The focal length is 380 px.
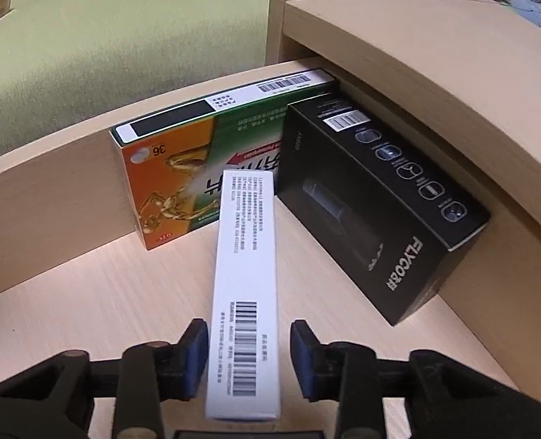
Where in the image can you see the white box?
(246,285)

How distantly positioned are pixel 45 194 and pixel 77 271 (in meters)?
0.060

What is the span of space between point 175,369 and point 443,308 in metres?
0.192

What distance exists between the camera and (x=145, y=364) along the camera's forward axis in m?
0.081

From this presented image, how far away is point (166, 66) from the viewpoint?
1.172 ft

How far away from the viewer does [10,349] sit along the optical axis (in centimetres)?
17.6

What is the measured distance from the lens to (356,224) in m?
0.205

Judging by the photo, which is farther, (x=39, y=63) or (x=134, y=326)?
(x=39, y=63)

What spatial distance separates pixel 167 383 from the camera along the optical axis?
8.5 cm

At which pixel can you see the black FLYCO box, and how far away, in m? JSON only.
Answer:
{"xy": [387, 208], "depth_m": 0.181}

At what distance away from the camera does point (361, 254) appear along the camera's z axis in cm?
21.1

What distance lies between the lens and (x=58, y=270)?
0.706ft

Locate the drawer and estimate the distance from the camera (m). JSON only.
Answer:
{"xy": [17, 234], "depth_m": 0.182}

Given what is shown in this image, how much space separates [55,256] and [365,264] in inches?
7.36

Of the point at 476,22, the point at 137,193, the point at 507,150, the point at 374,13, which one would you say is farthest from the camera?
the point at 476,22

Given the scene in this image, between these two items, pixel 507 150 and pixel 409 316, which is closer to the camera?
pixel 507 150

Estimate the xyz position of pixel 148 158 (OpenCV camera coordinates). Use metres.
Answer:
(-0.061, -0.031, 0.185)

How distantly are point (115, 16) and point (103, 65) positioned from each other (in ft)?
0.252

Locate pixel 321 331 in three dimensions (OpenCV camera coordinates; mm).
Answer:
(29, 62, 208)

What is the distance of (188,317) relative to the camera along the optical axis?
0.678 feet
